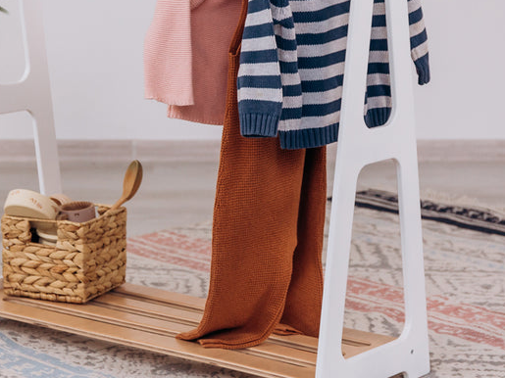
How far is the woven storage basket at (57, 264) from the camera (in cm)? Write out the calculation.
Edge pixels: (1, 252), (126, 252)
Physical span across the view ≈ 21.0 cm
Span in pixels = 126 - 1 = 125 px
Focal length ≈ 1810 px
Depth = focal length · physical span / span in pixels = 1810 · 21.0 / 125 = 304.1 cm
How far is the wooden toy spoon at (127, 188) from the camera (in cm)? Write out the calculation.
Edge pixels: (136, 159), (116, 209)
Physical span across the view ≈ 9.3 cm
Span in pixels = √((136 - 116)² + (209 - 159)²) = 54 px
Depth = focal length · physical span / span in pixels = 1810 · 9.3 / 54 = 311.7 cm
